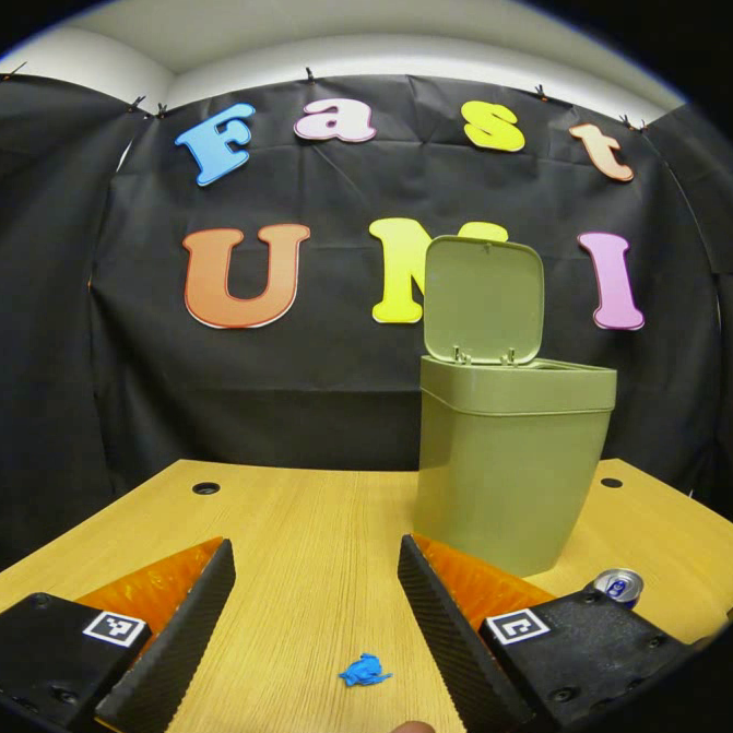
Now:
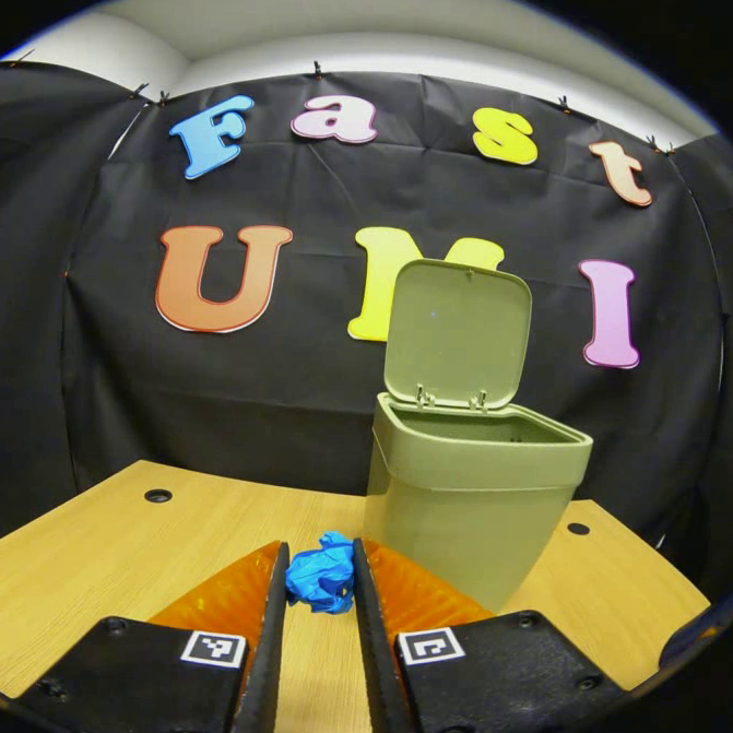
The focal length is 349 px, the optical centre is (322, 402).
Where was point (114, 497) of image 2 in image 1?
[159, 495]
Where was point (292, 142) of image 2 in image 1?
[297, 145]
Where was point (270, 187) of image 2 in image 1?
[282, 188]
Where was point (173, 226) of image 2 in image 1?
[193, 231]
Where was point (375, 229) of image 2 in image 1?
[387, 221]
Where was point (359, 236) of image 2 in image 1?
[373, 228]
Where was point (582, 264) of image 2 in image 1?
[580, 238]
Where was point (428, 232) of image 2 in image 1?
[436, 219]
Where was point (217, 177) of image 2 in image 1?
[229, 182]
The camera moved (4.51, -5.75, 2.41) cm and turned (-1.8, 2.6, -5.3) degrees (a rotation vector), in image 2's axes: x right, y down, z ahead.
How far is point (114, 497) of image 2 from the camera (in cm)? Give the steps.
Same point in image 1: (159, 495)
Lens distortion: too large to triangulate
Depth by eye: about 55.1 cm
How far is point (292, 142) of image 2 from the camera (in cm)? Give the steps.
Same point in image 1: (297, 145)
Lens distortion: too large to triangulate
Depth by eye: about 64.3 cm
